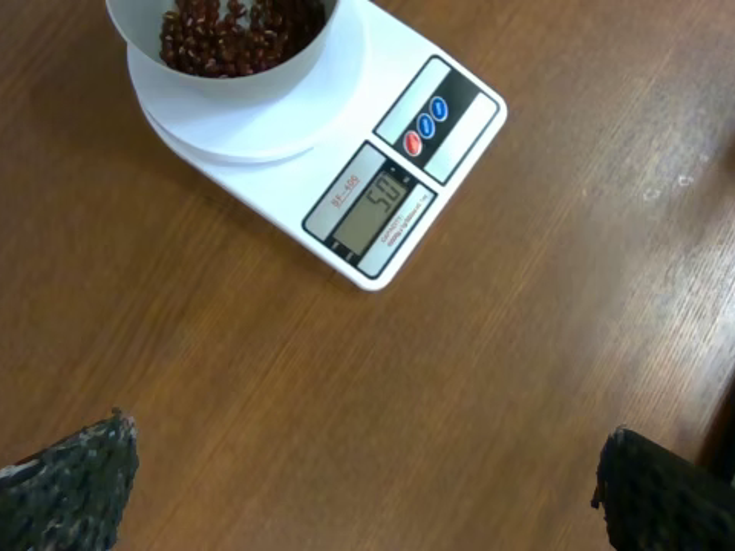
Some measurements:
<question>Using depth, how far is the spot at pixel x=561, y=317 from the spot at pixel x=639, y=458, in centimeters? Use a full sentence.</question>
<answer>The spot at pixel x=561, y=317 and the spot at pixel x=639, y=458 are 23.7 cm apart.</answer>
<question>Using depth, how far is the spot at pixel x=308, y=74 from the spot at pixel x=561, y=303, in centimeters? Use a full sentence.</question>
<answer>The spot at pixel x=308, y=74 and the spot at pixel x=561, y=303 are 20.7 cm apart.</answer>
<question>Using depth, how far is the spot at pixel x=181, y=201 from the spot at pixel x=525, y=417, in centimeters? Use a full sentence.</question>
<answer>The spot at pixel x=181, y=201 and the spot at pixel x=525, y=417 are 25.3 cm apart.</answer>
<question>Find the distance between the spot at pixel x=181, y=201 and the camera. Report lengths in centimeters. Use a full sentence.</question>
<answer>The distance between the lens and the spot at pixel x=181, y=201 is 31.7 cm.</answer>
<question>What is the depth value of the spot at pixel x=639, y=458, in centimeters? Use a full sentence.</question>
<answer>The range from the camera to the spot at pixel x=639, y=458 is 8.5 cm.</answer>
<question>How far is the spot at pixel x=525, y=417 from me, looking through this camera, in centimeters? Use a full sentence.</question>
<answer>Relative to the camera, the spot at pixel x=525, y=417 sits at a depth of 29.9 cm.</answer>
